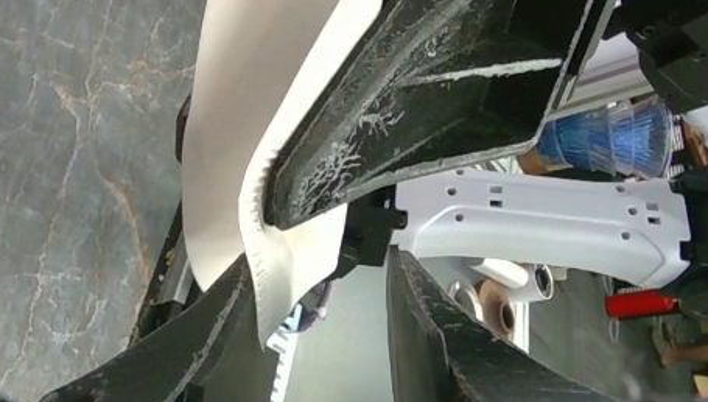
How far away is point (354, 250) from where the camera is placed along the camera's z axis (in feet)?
1.527

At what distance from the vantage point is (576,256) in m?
0.463

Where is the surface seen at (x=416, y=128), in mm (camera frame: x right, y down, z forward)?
(14, -16, 150)

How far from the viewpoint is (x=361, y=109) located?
4.97 inches

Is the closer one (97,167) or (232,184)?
(232,184)

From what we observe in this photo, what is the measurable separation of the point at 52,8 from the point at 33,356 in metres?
0.227

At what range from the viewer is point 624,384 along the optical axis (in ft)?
12.961

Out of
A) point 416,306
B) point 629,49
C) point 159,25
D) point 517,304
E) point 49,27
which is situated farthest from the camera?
point 517,304

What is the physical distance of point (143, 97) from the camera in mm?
491

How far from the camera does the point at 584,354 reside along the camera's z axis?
350.2 centimetres

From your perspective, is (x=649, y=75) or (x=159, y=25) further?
(x=159, y=25)

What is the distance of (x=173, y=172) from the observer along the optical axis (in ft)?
1.640

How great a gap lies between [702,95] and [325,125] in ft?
0.669

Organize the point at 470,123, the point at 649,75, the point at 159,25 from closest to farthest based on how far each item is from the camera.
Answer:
the point at 470,123 → the point at 649,75 → the point at 159,25

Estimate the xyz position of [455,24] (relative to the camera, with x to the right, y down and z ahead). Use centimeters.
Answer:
(2.1, -3.7, 14.1)

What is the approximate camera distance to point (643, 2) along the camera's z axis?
0.811 feet

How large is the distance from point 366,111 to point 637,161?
760 millimetres

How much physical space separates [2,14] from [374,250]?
0.284m

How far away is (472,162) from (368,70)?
49 millimetres

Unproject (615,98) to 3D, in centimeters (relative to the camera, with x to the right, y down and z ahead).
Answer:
(28.8, -11.3, 74.5)

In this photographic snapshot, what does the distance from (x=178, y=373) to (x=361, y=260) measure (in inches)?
15.39

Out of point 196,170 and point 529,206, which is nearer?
point 196,170

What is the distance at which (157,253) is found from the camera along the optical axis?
1.545ft
